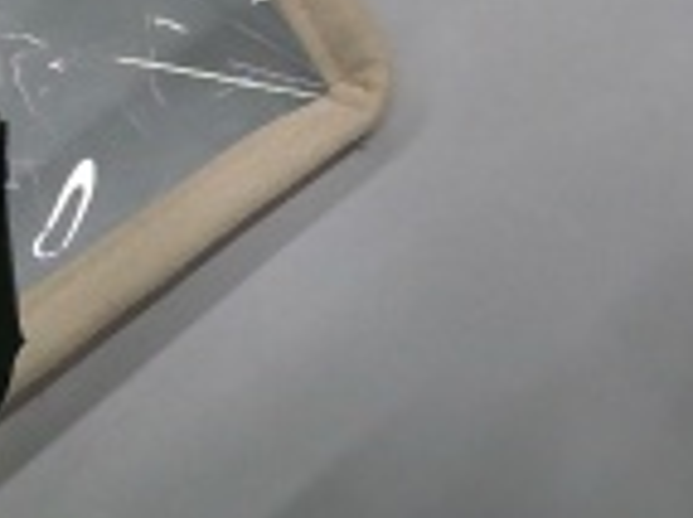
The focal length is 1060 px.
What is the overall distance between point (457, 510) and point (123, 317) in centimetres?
5.3

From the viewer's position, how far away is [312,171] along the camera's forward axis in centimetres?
15.9

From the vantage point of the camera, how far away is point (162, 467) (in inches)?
5.33

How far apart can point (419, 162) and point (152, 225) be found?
1.61 inches

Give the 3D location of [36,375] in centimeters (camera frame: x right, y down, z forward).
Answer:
(-4.0, 1.5, 13.8)

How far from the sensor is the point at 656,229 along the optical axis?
0.15m

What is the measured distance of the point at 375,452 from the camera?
13.5 cm

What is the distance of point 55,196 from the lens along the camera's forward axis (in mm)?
159

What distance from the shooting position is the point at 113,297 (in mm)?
141

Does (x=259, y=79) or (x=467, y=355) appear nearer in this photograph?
(x=467, y=355)

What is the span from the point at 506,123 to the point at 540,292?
1.19 inches

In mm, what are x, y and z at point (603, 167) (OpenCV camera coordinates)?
(38, -14, 155)

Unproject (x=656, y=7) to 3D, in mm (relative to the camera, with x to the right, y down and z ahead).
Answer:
(51, -42, 172)

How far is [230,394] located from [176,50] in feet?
0.21

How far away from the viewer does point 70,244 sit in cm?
15.4

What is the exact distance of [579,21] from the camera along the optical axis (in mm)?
172

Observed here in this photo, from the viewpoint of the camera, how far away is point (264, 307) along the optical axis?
0.481ft

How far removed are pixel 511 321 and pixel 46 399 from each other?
0.206ft

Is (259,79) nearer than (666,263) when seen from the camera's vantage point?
No

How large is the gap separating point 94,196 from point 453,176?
54 mm
